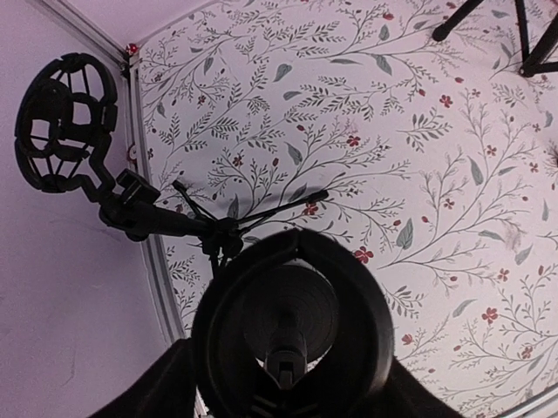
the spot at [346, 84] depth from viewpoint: 33.5 centimeters
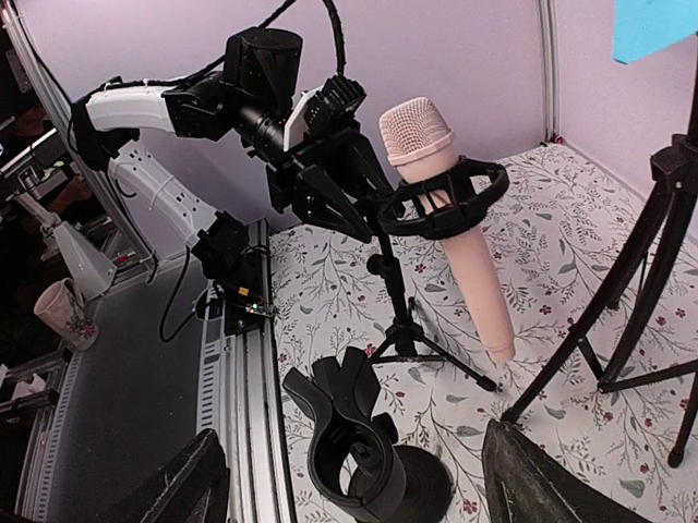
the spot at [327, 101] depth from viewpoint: 24.4 centimeters
